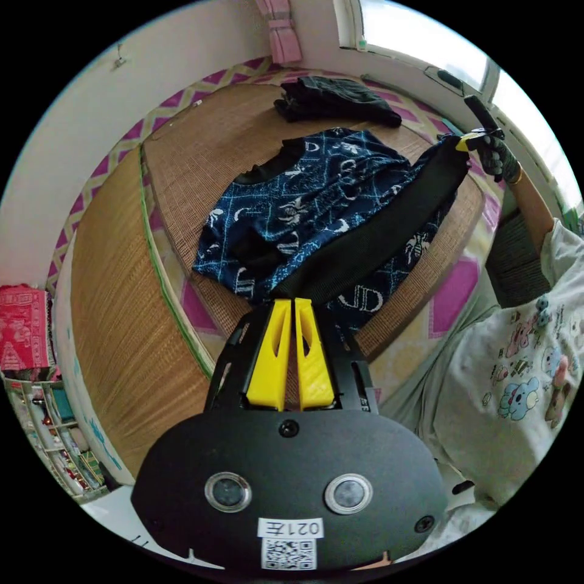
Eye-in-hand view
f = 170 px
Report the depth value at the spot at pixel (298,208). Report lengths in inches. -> 14.6
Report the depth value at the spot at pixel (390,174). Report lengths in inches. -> 14.5
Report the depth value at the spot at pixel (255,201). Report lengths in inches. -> 15.8
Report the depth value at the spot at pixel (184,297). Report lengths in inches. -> 15.7
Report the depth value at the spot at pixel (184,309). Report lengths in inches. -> 15.6
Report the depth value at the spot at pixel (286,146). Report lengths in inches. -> 16.2
